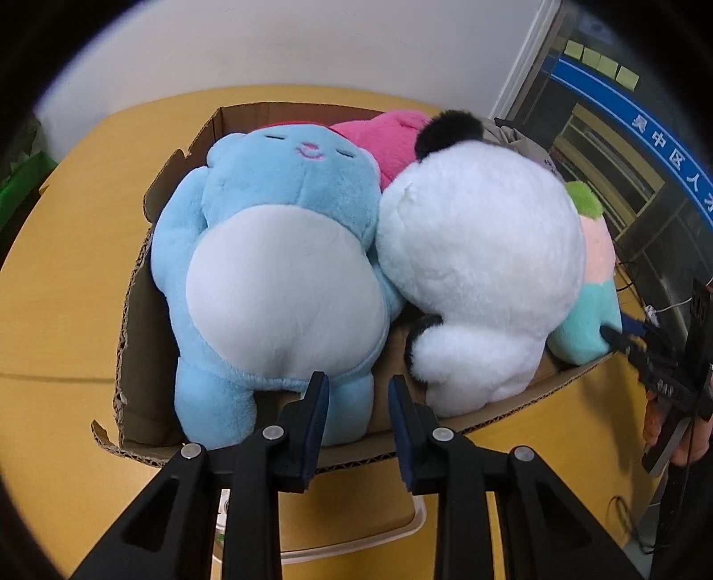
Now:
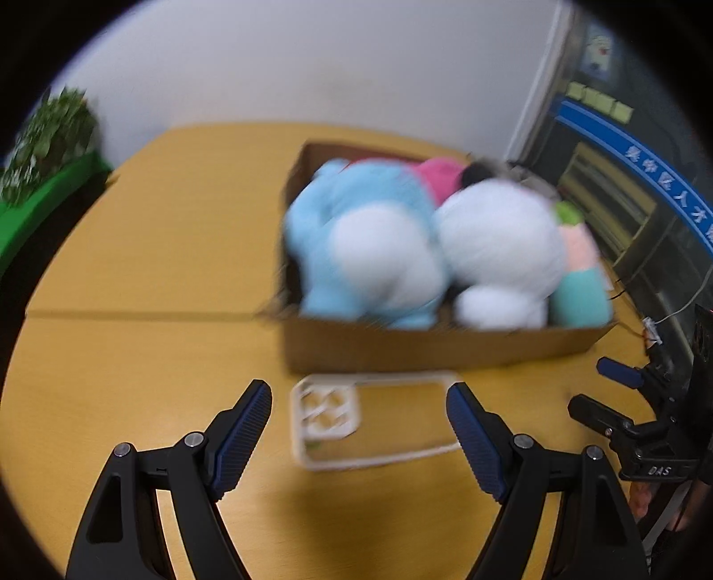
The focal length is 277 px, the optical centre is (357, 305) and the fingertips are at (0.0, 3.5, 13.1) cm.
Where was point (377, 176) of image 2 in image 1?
[273, 151]
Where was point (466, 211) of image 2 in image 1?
[427, 199]
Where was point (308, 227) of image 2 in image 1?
[172, 255]
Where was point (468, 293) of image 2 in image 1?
[428, 339]
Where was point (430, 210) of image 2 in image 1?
[367, 196]
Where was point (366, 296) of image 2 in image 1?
[246, 374]
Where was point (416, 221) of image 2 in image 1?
[334, 223]
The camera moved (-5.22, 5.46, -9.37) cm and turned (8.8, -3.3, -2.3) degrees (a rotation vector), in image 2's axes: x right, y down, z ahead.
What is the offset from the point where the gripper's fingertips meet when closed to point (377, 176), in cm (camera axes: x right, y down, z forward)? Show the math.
Same point in image 1: (273, 151)
Lens distortion: too large to triangulate
Depth ≈ 22.8 cm
Right of the camera ≈ 1.9 cm
Down from the camera ≈ -11.5 cm
Offset = (right, down, depth) − fingertips = (1.9, -11.5, 22.8) − (0.0, 3.5, 13.1) = (1.9, -15.0, 9.7) cm
Would the fingertips close on that exact spot? no
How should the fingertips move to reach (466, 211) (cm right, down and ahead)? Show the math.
Same point in image 1: (427, 199)
Lens distortion: too large to triangulate
Depth ≈ 22.0 cm
Right of the camera ≈ 9.6 cm
Down from the camera ≈ -8.3 cm
Offset = (right, down, depth) − fingertips = (9.6, -8.3, 22.0) − (0.0, 3.5, 13.1) = (9.6, -11.8, 8.9) cm
Would the fingertips close on that exact spot? no
